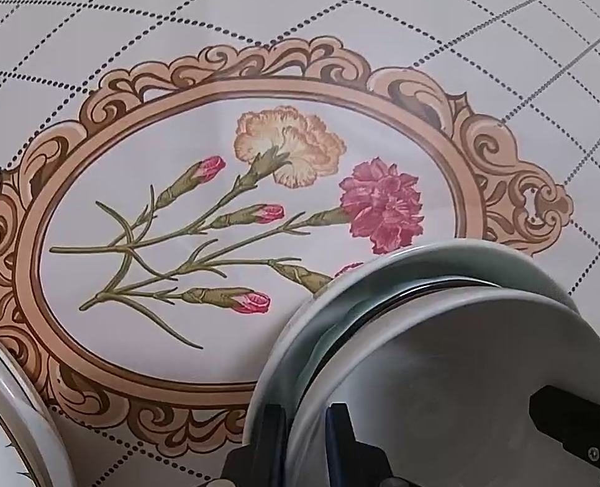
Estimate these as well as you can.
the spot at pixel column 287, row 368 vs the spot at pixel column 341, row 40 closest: the spot at pixel column 287, row 368
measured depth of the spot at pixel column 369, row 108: 19 centimetres
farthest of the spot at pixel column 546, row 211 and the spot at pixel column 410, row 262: the spot at pixel column 546, row 211
